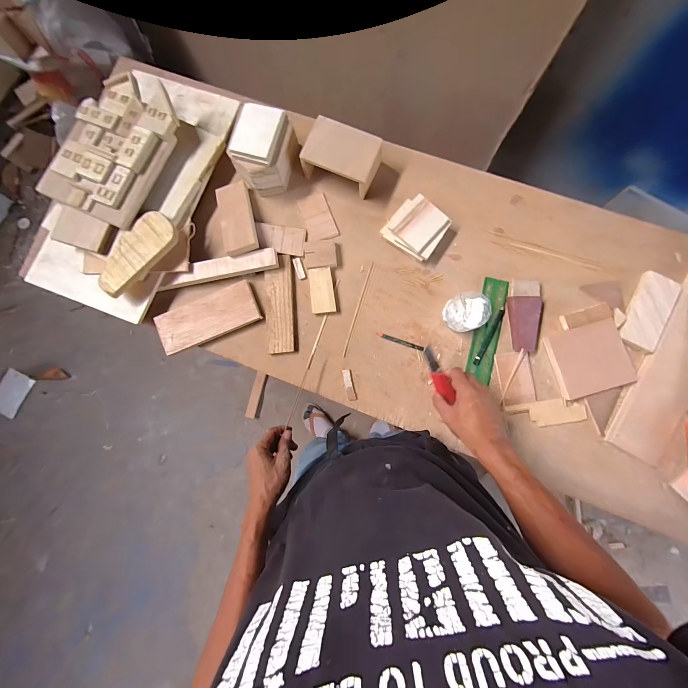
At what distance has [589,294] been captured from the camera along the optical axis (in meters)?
0.563

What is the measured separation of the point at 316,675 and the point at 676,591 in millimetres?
1833

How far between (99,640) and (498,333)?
1.918 metres

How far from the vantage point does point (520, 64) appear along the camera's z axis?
0.622 metres

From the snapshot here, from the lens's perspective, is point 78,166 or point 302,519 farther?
point 78,166

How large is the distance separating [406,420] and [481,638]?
39.0 cm

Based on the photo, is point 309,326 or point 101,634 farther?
point 101,634

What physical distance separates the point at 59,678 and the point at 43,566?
1.361 feet

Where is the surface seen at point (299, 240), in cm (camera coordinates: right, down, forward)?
(-8.8, -20.4, 59.9)

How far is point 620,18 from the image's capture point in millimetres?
564

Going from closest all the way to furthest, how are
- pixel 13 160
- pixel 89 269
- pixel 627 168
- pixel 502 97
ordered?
1. pixel 89 269
2. pixel 502 97
3. pixel 627 168
4. pixel 13 160

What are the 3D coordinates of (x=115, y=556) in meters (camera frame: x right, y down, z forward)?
(-0.960, 0.895, 1.271)

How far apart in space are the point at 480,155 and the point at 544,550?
0.864 m

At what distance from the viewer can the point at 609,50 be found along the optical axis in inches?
23.84

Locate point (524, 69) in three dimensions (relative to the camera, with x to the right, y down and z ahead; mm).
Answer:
(372, -566, 623)

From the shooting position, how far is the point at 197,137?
583 millimetres

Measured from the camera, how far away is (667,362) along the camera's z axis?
527mm

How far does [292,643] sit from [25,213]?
82.74 inches

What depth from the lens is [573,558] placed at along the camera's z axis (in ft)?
1.116

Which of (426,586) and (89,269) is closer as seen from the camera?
(426,586)

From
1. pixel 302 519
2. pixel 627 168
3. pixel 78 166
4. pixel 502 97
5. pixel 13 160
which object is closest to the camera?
pixel 302 519

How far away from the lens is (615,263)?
1.857 ft

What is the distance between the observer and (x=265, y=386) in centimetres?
136.3
